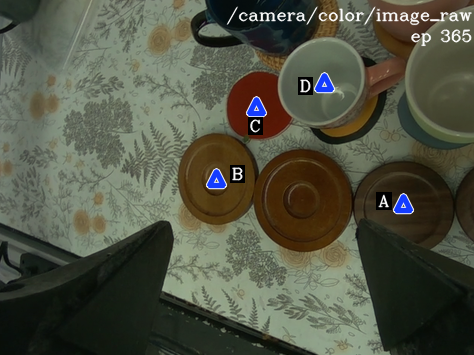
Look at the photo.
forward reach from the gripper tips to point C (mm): 229
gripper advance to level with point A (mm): 105
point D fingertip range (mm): 215
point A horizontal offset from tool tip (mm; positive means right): +132
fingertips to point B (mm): 259
